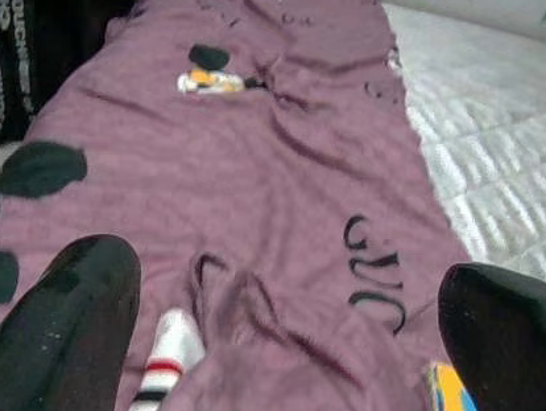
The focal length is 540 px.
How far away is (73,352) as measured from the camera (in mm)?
64

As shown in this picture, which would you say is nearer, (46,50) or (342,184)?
(342,184)

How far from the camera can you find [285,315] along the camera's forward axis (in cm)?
31.4

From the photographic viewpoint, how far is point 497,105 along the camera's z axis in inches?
34.78

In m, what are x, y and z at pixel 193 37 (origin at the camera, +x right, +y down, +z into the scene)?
(-0.113, -0.235, 0.764)

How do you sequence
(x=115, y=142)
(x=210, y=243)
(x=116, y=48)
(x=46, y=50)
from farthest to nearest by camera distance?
(x=46, y=50) > (x=116, y=48) > (x=115, y=142) > (x=210, y=243)

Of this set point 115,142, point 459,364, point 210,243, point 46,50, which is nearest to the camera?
point 459,364

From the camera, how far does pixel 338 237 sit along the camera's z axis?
1.455 feet

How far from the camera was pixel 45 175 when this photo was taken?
0.443 metres

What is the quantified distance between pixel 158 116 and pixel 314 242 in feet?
0.765

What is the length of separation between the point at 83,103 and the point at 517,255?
468 millimetres

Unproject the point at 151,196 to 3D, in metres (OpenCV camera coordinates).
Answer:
(-0.101, -0.007, 0.441)

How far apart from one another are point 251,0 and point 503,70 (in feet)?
1.660

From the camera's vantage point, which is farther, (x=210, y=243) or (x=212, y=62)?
(x=212, y=62)

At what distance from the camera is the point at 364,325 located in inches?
12.74

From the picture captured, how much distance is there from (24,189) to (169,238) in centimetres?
13.0

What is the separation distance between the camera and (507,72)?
105.7 centimetres

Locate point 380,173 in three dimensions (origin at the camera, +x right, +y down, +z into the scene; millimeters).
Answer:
(106, -31, 537)

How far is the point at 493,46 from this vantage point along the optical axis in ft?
3.921

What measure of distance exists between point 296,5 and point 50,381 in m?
0.988

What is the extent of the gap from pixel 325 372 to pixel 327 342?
0.022 m

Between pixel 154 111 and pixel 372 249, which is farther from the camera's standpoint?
pixel 154 111

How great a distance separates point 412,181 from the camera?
0.550 metres
